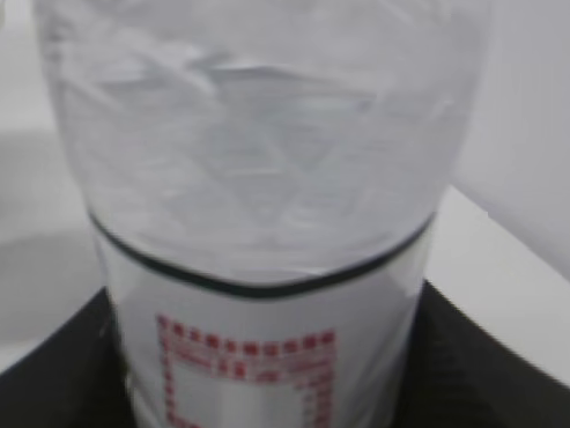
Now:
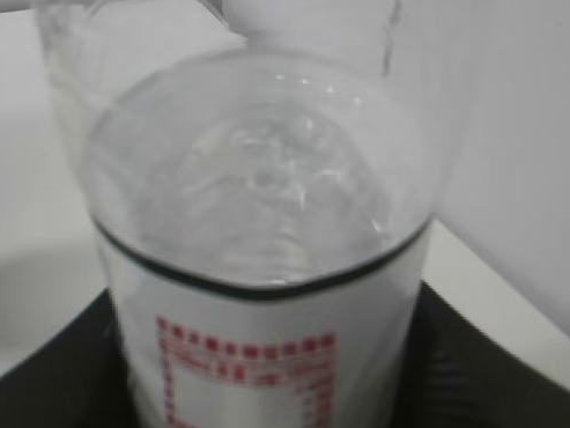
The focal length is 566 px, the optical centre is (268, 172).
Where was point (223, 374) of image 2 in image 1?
moved
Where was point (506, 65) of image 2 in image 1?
[510, 10]
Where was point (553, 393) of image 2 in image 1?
on the gripper
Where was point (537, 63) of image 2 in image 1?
[541, 6]
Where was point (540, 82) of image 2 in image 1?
[542, 25]
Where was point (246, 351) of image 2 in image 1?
moved
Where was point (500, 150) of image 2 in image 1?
[490, 94]
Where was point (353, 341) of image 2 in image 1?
on the gripper
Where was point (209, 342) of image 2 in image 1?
moved
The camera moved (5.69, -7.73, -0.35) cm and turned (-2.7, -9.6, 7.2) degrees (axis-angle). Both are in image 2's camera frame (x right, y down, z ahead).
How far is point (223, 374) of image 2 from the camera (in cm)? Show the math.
Same point in image 1: it moved, so can't triangulate
Estimated depth ≈ 6.9 cm
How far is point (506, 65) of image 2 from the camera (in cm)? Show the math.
Same point in image 1: (510, 10)
Lens distortion: small
Corrected for the turn = (510, 10) rotated by (2.7, 9.6, -7.2) degrees = (610, -74)
Parallax in y = -74 - 65 = -139 px
Pixels from centre = -74 - 172 = -246 px
Depth = (focal length × move down - pixels from centre × move ahead) / parallax = (566 × (-7.73) - (-246) × (-0.35)) / (-139) = (-4375.18 - 86.1) / (-139) = -4461.28 / (-139) = 32.1 cm
